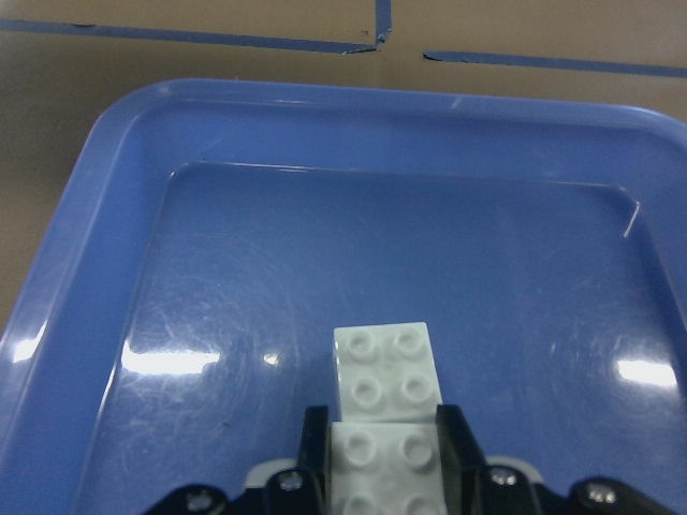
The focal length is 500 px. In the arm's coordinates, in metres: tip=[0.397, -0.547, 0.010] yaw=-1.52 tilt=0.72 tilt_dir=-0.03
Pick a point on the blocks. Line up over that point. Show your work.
Blocks: at (385, 370)
Going straight down, the gripper lands at: (383, 440)
Offset right in the image ~ 0.000 m
Offset up in the image ~ 0.017 m
Image right, in the arm's axes = (cos(yaw), sin(yaw)) = (cos(-1.52), sin(-1.52)) = (0.051, -0.999)
Image up, in the arm's axes = (-sin(yaw), cos(yaw)) = (0.999, 0.051)
Move = offset right * image right + offset up * image up = 0.000 * (0.051, -0.999) + 0.017 * (0.999, 0.051) = (0.017, 0.001) m
Target = tip + move = (0.397, -0.547) + (0.017, 0.001) = (0.414, -0.546) m
Distance to move = sqrt(0.017**2 + 0.001**2) = 0.017 m
Lined up before moving (within 0.02 m)? 0.017 < 0.02, so yes
